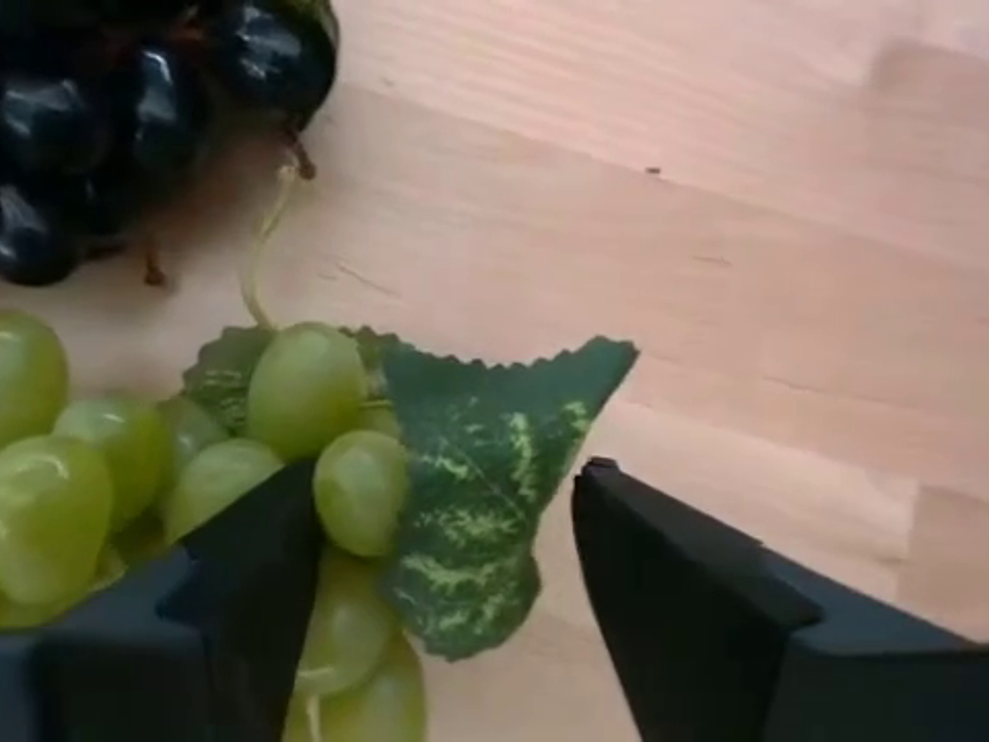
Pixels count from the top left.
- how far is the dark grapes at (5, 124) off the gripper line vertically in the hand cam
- 5.6 cm up
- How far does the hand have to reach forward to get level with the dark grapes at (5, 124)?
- about 1.5 cm
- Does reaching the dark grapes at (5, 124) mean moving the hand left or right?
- left
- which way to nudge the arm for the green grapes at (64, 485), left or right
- left
